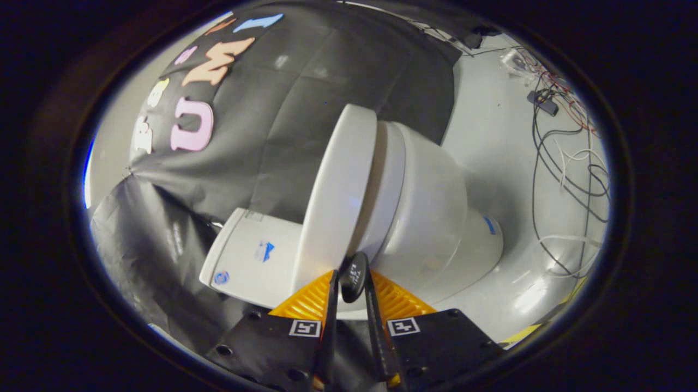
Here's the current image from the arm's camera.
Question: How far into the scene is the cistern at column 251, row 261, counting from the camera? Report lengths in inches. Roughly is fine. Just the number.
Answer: 16

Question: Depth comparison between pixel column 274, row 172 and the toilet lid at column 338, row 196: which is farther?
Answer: pixel column 274, row 172

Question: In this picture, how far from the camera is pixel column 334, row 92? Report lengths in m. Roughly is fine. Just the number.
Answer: 0.52

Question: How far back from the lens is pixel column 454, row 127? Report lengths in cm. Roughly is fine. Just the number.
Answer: 59

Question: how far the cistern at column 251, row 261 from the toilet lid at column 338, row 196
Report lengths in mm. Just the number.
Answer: 423

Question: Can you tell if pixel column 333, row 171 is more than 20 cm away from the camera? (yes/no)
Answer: no

